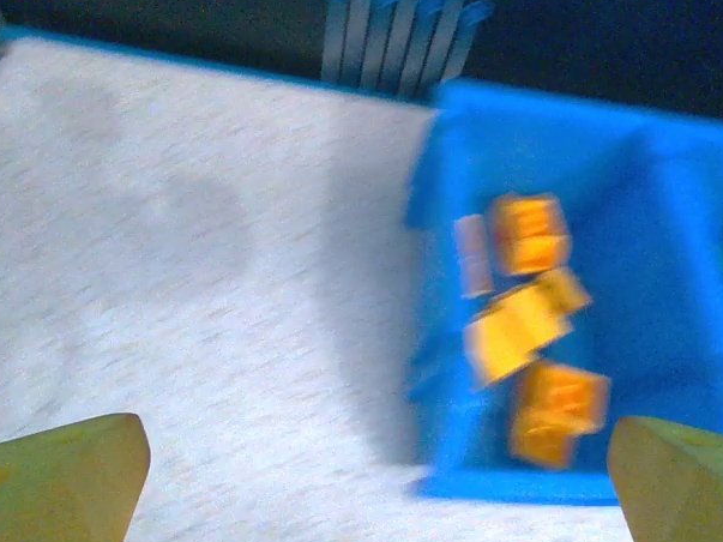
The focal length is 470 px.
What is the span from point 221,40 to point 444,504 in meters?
0.416

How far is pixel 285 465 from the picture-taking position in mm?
283

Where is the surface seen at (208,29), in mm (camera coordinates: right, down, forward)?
(-136, -214, 411)

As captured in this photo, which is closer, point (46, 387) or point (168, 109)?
point (46, 387)

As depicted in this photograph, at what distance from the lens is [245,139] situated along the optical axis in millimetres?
391

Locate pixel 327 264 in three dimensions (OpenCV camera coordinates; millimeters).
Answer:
(-25, -5, 349)

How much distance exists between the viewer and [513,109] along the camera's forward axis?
11.71 inches

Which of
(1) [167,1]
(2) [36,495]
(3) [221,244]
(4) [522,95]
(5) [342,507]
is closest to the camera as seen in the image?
(2) [36,495]

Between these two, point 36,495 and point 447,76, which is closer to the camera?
point 36,495

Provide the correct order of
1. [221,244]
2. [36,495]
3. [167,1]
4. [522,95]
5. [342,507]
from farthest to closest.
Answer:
1. [167,1]
2. [221,244]
3. [522,95]
4. [342,507]
5. [36,495]

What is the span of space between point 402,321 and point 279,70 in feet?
0.894

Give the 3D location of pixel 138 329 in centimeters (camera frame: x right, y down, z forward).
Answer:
(-14.6, 3.8, 30.8)

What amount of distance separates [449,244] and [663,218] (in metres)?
0.139

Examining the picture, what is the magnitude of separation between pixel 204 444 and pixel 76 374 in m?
0.092

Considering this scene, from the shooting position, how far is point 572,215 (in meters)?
0.362

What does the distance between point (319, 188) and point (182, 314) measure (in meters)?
0.143

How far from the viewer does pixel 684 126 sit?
1.011 ft

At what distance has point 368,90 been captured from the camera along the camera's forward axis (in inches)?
17.77

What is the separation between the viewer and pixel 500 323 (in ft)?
0.997

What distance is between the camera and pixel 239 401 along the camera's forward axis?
0.970ft

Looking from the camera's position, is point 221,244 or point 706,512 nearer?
point 706,512

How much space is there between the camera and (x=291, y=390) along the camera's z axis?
0.303 m
